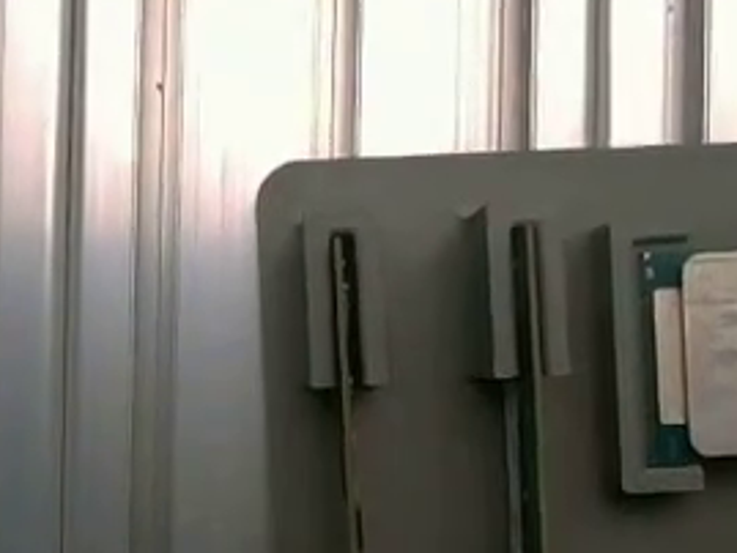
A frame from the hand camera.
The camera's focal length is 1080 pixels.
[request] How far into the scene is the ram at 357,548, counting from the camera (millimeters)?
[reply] 225 mm, roughly.
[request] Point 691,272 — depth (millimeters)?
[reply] Its depth is about 230 mm.
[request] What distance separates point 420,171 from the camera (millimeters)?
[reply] I'd estimate 242 mm.
